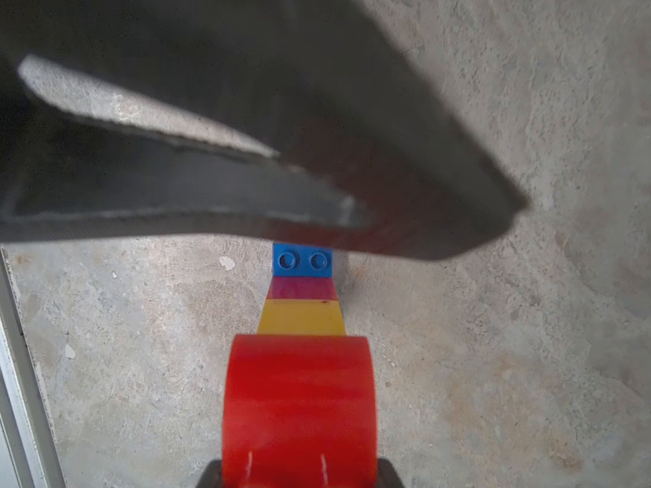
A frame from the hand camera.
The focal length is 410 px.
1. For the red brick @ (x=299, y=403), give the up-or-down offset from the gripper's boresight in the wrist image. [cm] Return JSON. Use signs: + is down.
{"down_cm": -2.4}
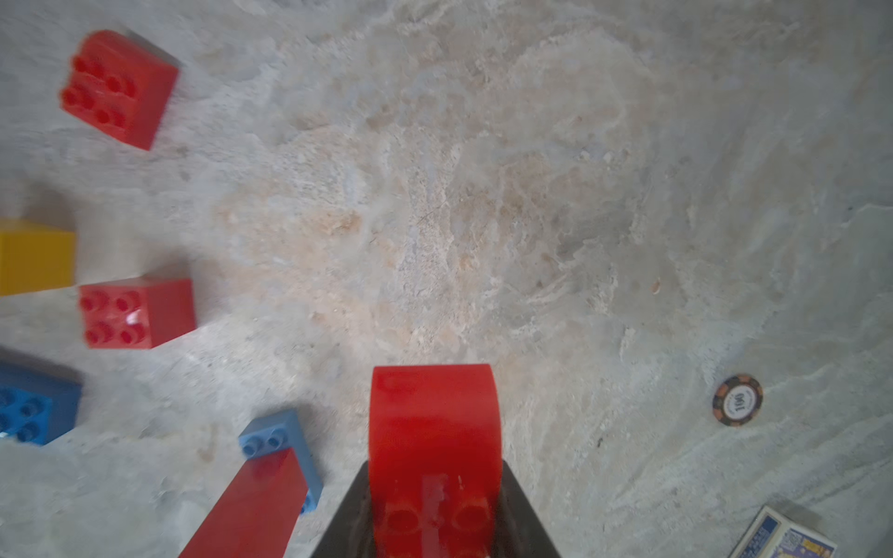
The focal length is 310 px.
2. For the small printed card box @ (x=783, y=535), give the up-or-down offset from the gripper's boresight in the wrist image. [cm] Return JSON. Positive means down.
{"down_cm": 19.4}
